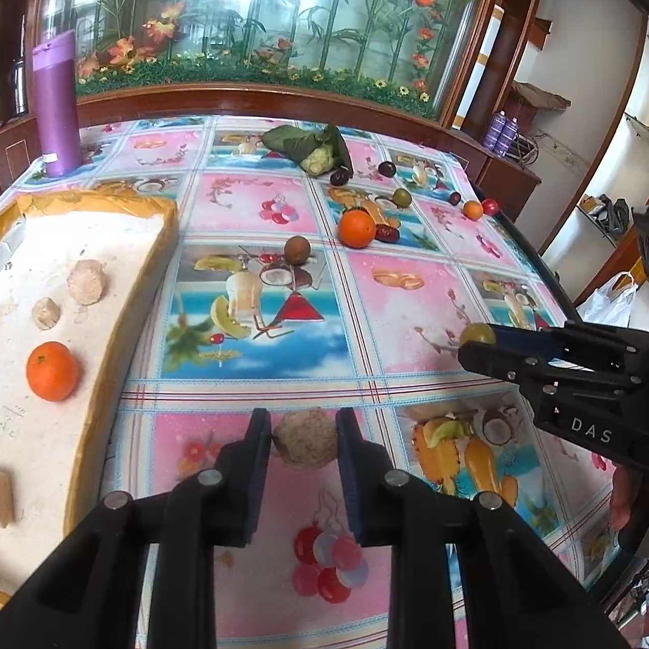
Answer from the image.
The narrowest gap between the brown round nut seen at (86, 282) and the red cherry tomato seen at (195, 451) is 5 inches.
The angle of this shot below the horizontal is 48 degrees.
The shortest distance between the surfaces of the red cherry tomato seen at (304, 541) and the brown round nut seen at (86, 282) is 8 inches.
